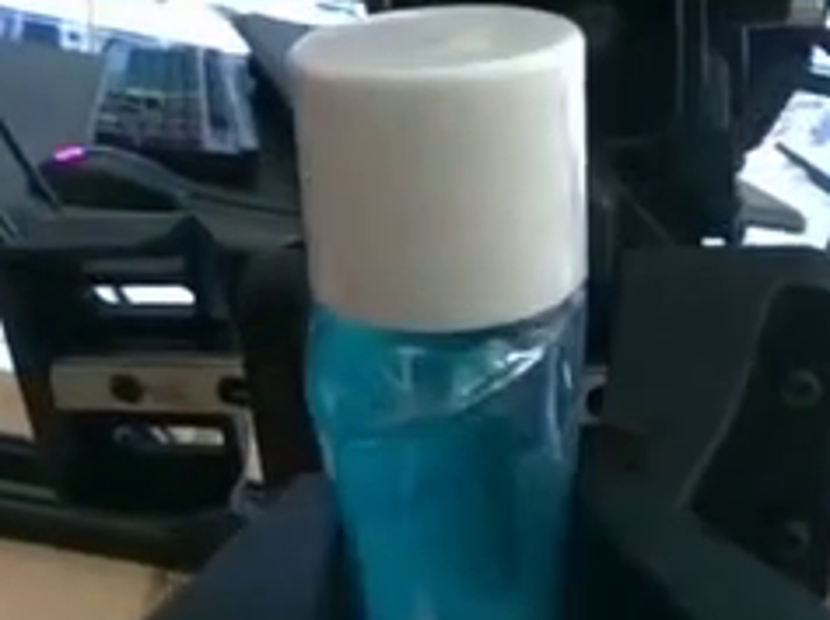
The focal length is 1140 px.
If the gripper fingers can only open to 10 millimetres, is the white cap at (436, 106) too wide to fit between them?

yes

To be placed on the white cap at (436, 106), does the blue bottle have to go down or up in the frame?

up

